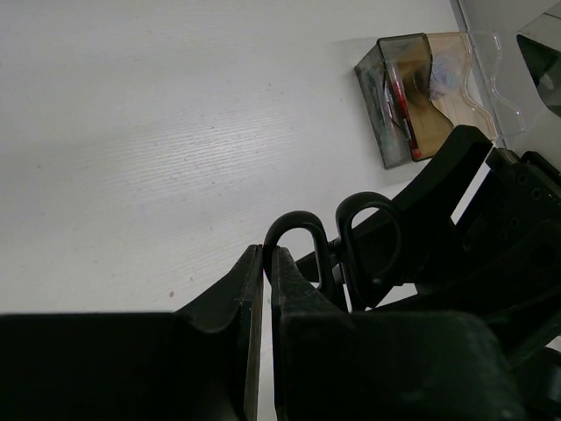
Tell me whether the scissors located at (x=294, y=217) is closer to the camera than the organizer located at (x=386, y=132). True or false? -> True
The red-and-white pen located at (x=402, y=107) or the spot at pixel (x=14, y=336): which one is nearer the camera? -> spot at pixel (x=14, y=336)
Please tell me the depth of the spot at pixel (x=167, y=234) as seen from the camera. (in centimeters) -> 35.5
